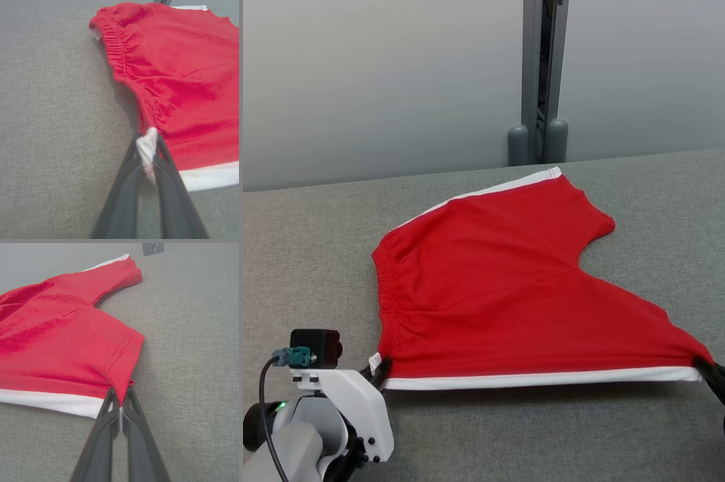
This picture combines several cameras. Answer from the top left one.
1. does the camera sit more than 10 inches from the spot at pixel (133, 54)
No
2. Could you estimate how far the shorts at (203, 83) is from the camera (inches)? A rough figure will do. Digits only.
6
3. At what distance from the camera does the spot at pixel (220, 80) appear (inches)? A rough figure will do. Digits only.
7
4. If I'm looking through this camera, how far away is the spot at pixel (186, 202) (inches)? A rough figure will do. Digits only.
2
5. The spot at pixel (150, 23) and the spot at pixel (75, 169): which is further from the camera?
spot at pixel (150, 23)
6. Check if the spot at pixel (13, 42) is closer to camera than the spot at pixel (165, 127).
No
